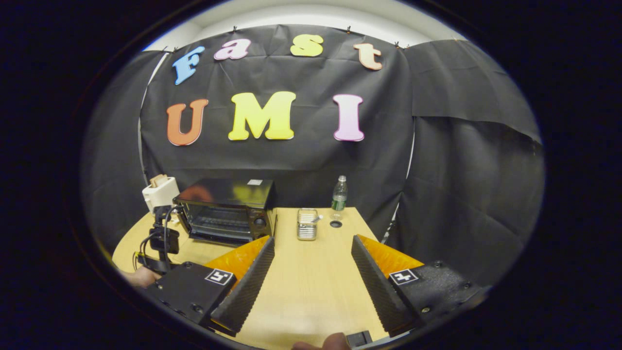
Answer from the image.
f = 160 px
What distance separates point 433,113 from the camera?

Approximately 57.7 centimeters

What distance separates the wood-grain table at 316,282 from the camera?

Approximately 36.5 centimeters

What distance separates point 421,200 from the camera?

Approximately 71.0 centimeters

